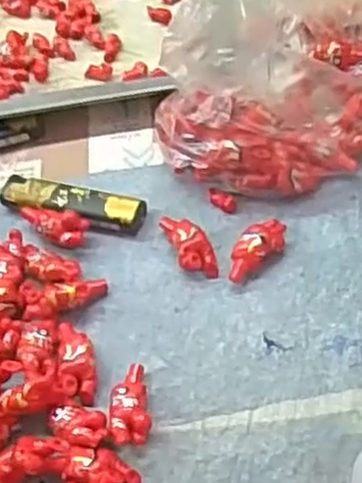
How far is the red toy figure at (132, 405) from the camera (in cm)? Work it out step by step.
Edge pixels: (132, 364), (139, 445)
Actual size: about 3.8 cm
Size in the image = sqrt((139 - 132)^2 + (445 - 364)^2) = 81 px
Focal length: about 730 px
Depth = focal length * actual size / size in the image = 730 * 3.8 / 81 = 34.2 cm
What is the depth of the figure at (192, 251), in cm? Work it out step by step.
Edge pixels: (161, 217), (216, 278)
Actual size: about 4.3 cm
Size in the image = sqrt((216 - 161)^2 + (278 - 217)^2) = 82 px
Depth = focal length * actual size / size in the image = 730 * 4.3 / 82 = 38.3 cm
